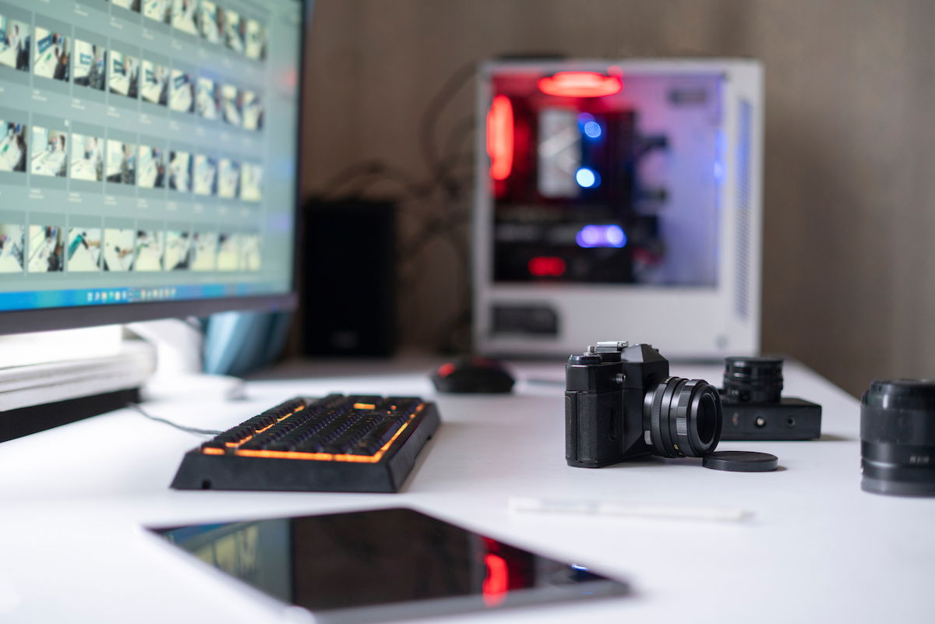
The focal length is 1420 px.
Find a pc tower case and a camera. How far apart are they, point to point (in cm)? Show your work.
Pc tower case: pixel (619, 206), depth ≈ 195.7 cm
Camera: pixel (634, 407), depth ≈ 109.0 cm
Gap in the image plane ≈ 23.4 cm
Depth gap = 195.7 - 109.0 = 86.7 cm
Straight-line distance = √(gap in the image plane² + depth gap²) = √(23.4² + 86.7²) = 89.8 cm
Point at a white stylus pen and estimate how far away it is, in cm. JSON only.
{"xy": [625, 509], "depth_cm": 94.5}
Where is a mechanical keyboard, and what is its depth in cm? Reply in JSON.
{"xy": [316, 446], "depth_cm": 101.2}
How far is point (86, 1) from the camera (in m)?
1.150
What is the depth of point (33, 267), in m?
1.101
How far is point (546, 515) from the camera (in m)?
0.949
